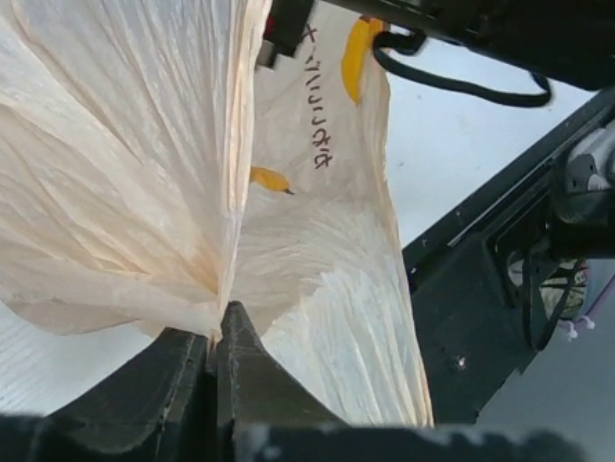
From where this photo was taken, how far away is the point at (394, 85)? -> 0.459 m
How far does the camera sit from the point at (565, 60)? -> 0.202 m
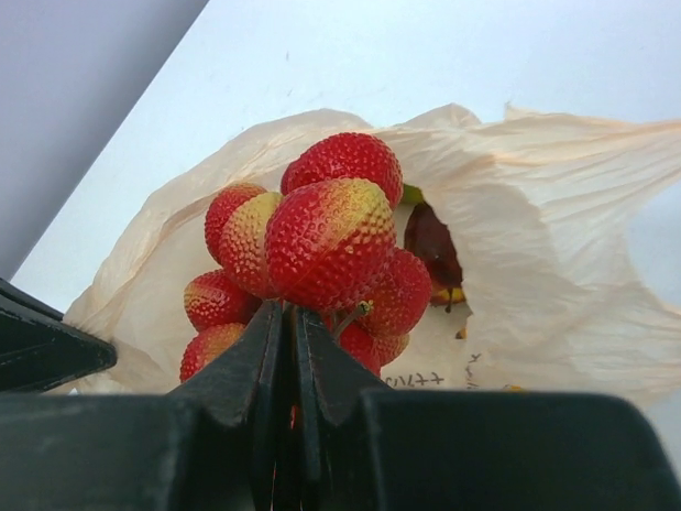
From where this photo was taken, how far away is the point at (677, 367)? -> 0.210 m
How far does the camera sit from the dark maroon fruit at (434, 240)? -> 0.379 m
